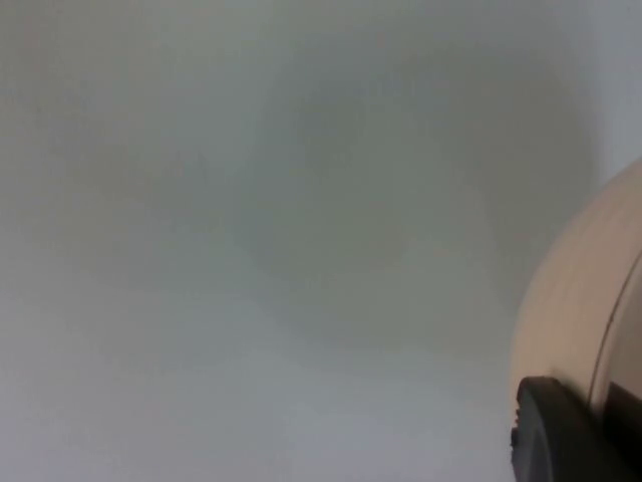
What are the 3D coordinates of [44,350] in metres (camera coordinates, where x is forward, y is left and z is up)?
(0.208, 0.094, -0.033)

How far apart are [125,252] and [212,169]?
4.1 cm

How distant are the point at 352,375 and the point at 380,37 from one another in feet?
0.41

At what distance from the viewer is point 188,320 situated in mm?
219

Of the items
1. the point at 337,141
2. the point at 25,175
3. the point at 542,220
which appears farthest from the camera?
the point at 542,220

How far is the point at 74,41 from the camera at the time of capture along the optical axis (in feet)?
0.65

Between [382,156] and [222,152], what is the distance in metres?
0.06

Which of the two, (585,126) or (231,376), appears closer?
(231,376)

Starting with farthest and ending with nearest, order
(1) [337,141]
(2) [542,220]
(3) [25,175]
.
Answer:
(2) [542,220] > (1) [337,141] > (3) [25,175]

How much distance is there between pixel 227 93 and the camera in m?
0.21

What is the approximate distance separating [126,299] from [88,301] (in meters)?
0.01

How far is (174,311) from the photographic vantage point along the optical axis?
218mm

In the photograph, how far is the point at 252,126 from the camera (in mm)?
217

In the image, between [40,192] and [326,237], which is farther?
[326,237]

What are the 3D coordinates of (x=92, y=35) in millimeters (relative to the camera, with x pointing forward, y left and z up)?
(200, 75, 70)

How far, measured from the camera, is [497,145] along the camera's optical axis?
24.1 cm

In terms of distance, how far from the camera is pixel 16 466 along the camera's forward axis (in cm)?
21.0

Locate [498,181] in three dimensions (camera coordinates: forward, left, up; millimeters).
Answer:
(243, -68, 28)

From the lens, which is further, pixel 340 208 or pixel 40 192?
pixel 340 208

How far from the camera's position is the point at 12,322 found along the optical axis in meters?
0.20

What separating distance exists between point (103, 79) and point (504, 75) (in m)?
0.15

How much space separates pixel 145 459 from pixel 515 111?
7.46 inches

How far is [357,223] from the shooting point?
0.757 feet
